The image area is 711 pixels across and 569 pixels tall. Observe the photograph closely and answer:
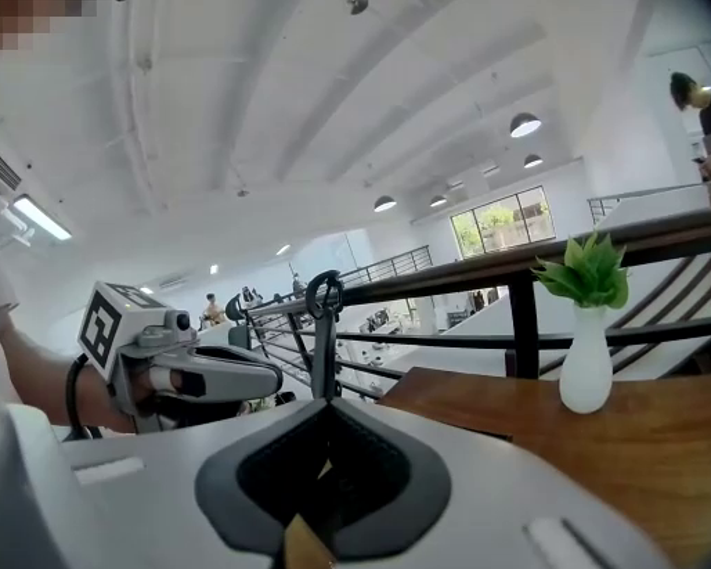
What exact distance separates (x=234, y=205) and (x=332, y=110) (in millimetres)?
2862

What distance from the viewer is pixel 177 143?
7.006 ft

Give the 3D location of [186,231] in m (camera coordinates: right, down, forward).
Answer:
(-3.553, -1.187, 3.589)

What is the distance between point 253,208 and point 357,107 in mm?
3066

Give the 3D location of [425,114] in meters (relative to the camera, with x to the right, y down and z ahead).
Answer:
(1.443, -3.361, 3.511)

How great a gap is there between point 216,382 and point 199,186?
4812mm

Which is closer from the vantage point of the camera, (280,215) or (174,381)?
(174,381)

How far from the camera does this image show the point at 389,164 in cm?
520.6

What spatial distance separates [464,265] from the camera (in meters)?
0.55

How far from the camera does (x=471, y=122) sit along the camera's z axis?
3.83 metres

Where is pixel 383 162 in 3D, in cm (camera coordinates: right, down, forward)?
(77.7, -315.1, 509.1)

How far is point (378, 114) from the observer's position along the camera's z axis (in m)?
3.48

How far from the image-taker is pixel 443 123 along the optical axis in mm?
3871

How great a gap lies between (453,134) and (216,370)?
6053 millimetres

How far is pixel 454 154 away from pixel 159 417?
6.90 meters

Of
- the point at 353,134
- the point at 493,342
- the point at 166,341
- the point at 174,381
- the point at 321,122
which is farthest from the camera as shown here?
the point at 353,134

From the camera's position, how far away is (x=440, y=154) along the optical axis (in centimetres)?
510.0

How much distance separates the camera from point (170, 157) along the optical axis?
7.431 ft

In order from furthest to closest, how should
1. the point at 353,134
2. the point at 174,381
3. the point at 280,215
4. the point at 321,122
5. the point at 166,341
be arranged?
the point at 280,215 > the point at 353,134 > the point at 321,122 > the point at 166,341 > the point at 174,381

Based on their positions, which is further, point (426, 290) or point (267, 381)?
point (426, 290)

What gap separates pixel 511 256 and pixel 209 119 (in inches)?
144.53

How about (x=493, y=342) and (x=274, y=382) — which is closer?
(x=274, y=382)

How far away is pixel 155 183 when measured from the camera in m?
2.46
